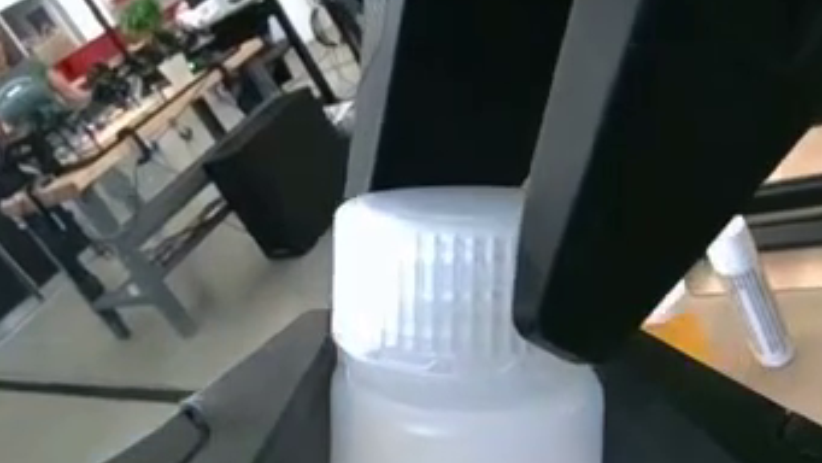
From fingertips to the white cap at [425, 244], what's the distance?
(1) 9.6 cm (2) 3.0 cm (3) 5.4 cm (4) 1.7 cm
2
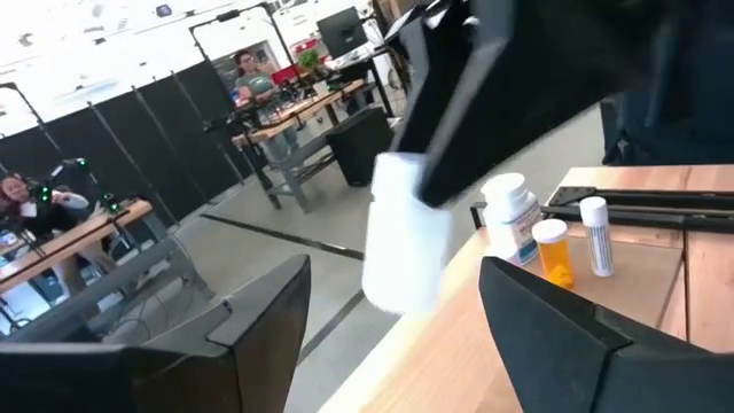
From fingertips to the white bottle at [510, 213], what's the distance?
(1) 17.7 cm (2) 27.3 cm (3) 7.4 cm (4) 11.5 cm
2
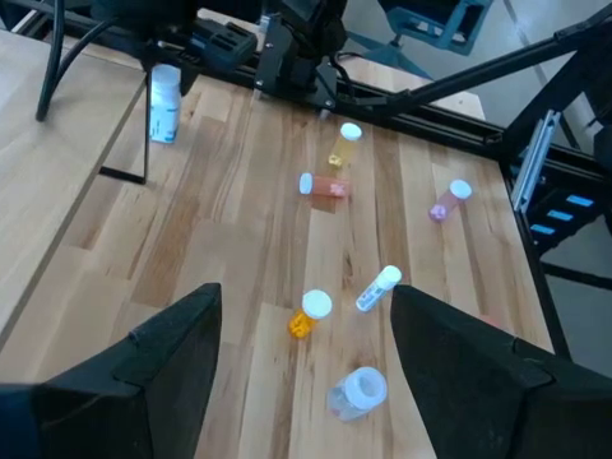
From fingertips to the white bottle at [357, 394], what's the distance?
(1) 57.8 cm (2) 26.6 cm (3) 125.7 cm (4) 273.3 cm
2
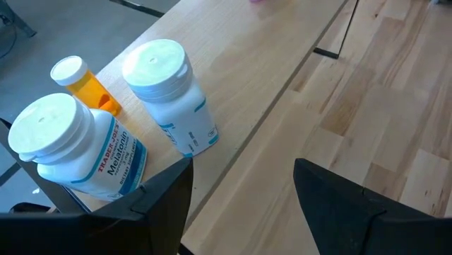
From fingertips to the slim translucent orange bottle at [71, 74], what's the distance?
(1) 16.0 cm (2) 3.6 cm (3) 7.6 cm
1
